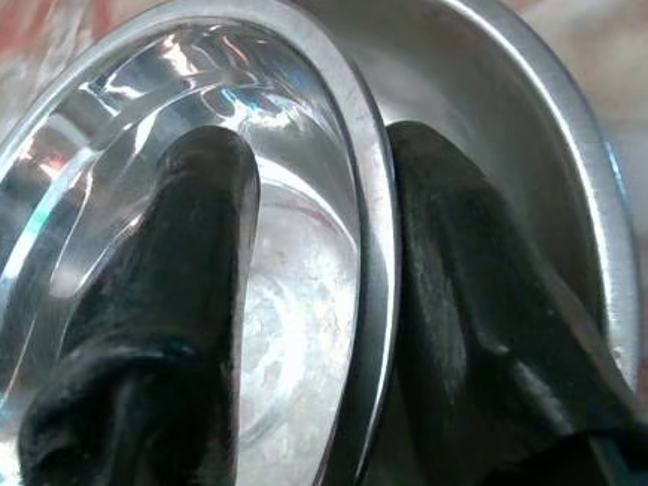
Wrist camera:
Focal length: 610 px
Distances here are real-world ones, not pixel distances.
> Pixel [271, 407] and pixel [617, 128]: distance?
It's about 3.7 in.
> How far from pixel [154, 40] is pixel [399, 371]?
It comes to 4.1 in.
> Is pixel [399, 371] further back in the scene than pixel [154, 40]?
no
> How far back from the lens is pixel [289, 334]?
Close to 5.4 in.
